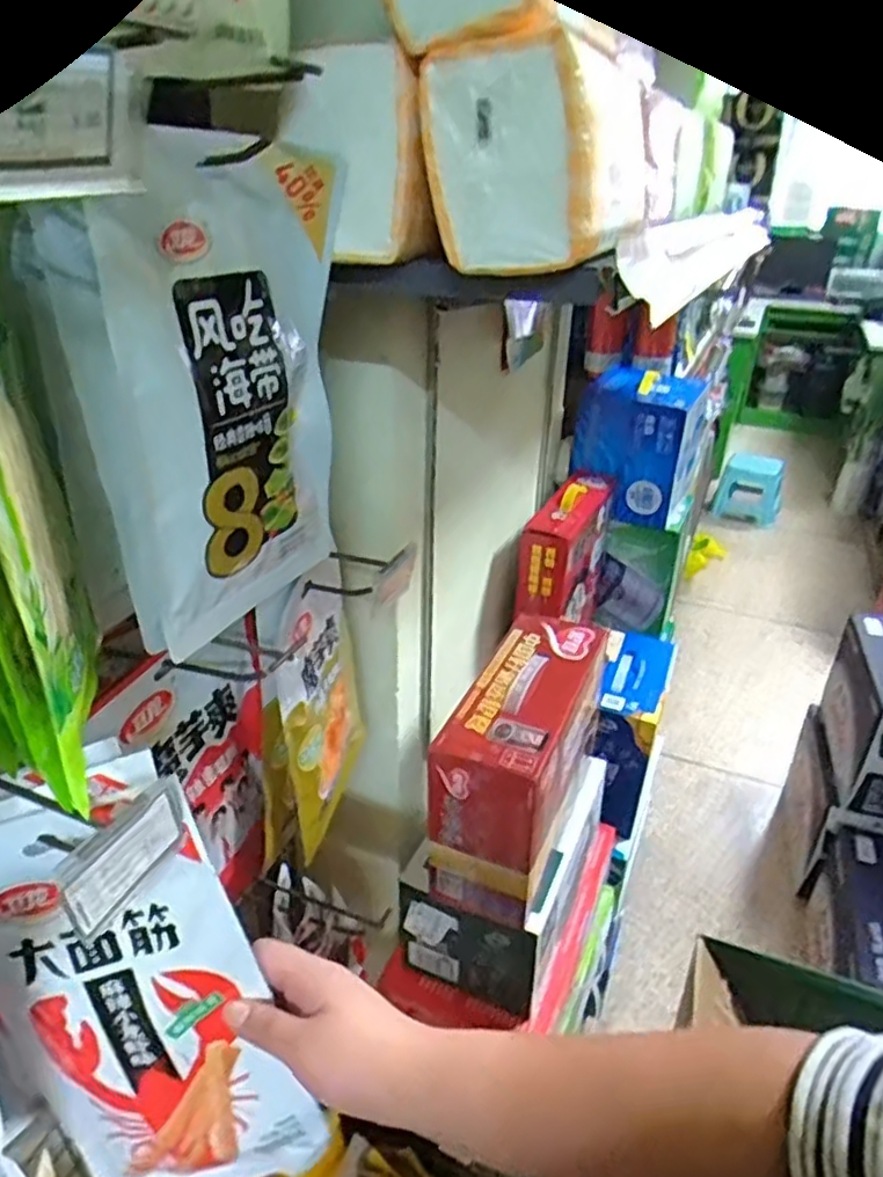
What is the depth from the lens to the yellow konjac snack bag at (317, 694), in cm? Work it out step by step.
Edges: (298, 579), (310, 864)
Physical span parallel to the image plane ≈ 24.9 cm
Span in the image = sqrt((310 - 298)^2 + (864 - 579)^2) = 285 px
Focal length ≈ 750 px
Distance from the camera = focal length * physical span / span in the image = 750 * 24.9 / 285 = 65.5 cm
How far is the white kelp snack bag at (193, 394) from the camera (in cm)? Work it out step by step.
Edges: (193, 130), (180, 661)
Physical span parallel to the image plane ≈ 30.7 cm
Span in the image = sqrt((193 - 180)^2 + (661 - 130)^2) = 531 px
Distance from the camera = focal length * physical span / span in the image = 750 * 30.7 / 531 = 43.4 cm
